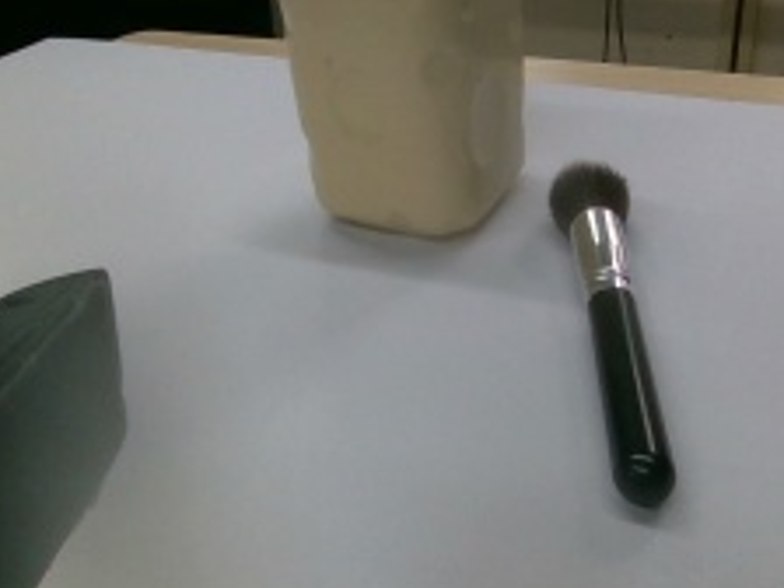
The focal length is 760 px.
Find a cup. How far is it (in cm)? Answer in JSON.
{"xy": [400, 15], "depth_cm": 27.2}
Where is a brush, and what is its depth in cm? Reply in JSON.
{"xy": [586, 194], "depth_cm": 30.5}
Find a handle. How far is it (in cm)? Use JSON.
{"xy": [645, 470], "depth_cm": 19.7}
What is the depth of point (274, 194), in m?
0.381
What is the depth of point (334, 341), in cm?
27.7
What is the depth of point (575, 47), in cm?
156.6
